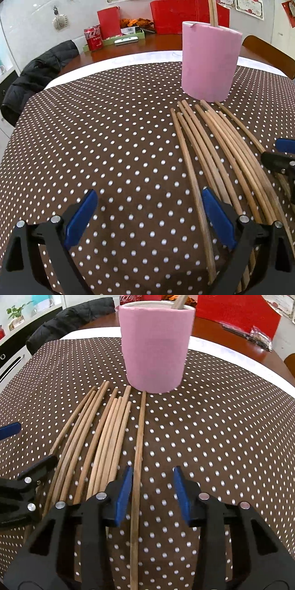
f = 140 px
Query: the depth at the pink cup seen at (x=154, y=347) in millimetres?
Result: 115
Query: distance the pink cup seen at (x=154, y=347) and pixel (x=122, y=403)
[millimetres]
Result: 75
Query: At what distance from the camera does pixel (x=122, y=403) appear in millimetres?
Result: 159
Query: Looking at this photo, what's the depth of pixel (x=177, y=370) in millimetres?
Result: 150
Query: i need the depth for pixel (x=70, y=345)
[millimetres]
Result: 261
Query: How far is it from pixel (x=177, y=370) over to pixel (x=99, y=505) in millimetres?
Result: 158
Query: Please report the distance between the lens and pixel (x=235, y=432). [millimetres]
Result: 144
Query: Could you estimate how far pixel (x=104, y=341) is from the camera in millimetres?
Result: 252
